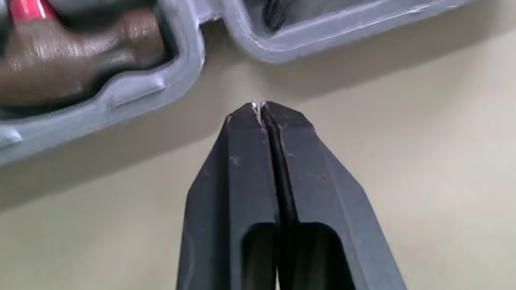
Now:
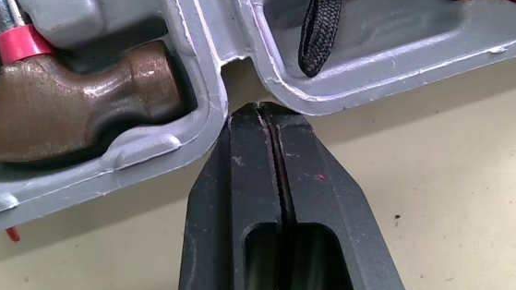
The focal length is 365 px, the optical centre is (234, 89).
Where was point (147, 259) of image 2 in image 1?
[18, 276]
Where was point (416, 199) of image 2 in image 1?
hidden
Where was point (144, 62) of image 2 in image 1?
moved
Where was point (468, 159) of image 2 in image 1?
hidden
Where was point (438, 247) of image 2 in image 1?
hidden
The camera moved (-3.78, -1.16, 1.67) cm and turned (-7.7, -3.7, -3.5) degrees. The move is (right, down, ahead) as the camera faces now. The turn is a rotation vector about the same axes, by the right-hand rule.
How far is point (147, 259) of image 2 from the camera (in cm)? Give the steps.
Match in image 1: (18, 276)
Lens distortion: small
Corrected for the turn = (18, 276) rotated by (7.7, 3.7, 3.5) degrees = (51, 201)
Parallax in x = 51 - 147 = -96 px
Pixels from centre = 51 - 234 = -183 px
Depth = (focal length * move right - pixels from centre * move ahead) / parallax = (365 * (-3.78) - (-183) * 1.67) / (-96) = (-1379.7 - (-305.61)) / (-96) = -1074.09 / (-96) = 11.2 cm
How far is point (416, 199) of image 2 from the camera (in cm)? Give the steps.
Match in image 1: hidden, so can't triangulate
Depth ~ 10.6 cm
